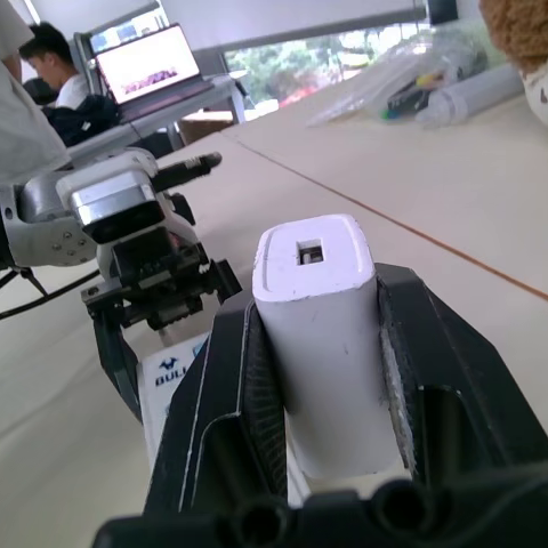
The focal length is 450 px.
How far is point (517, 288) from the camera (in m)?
0.266
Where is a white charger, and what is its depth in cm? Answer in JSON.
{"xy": [315, 284], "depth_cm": 7.8}
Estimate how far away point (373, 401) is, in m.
0.086
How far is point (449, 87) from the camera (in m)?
0.479
